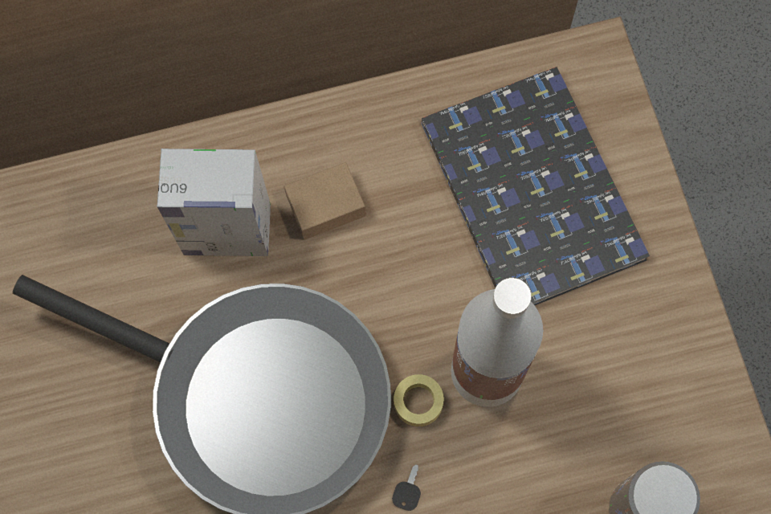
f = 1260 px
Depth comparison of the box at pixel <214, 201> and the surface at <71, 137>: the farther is the surface at <71, 137>.
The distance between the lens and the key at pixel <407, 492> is 1.3 m.
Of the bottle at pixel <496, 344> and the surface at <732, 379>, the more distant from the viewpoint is the surface at <732, 379>.
